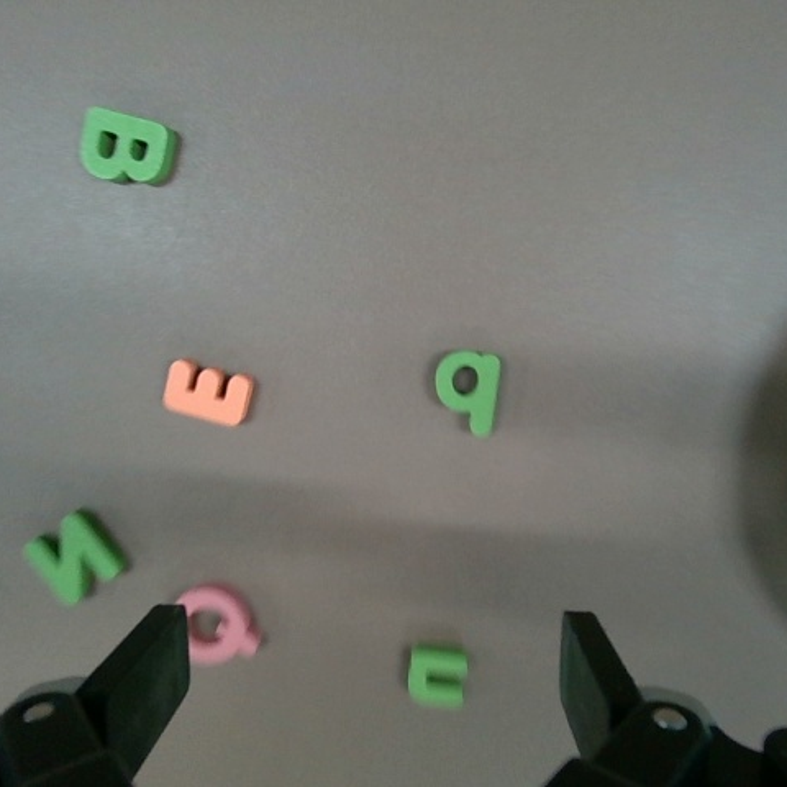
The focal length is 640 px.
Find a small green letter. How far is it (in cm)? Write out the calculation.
Location: (477, 402)
Opposite edges: (437, 389), (496, 397)
Span in pixels = √((496 - 437)² + (397 - 389)²) = 60 px
Actual span ≈ 2.3 cm
Distance = focal length × actual span / span in pixels = 640 × 2.3 / 60 = 24.5 cm
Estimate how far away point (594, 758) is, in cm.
9.0
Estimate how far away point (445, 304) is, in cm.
25.2
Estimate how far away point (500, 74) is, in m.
0.24
